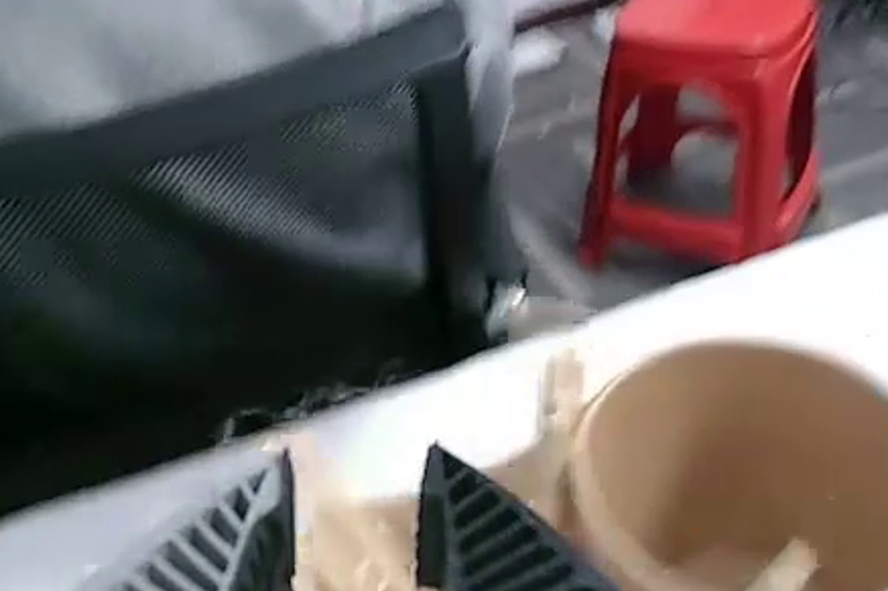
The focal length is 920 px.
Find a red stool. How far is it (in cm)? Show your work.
Position in the image: (726, 31)
Edges: (600, 116), (813, 116)
Apparent size = 813 - 600 = 213 px
Actual size: about 35.2 cm
Depth = focal length * actual size / apparent size = 920 * 35.2 / 213 = 152.0 cm
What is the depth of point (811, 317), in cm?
42.0
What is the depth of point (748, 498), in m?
0.233
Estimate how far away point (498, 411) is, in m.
0.409
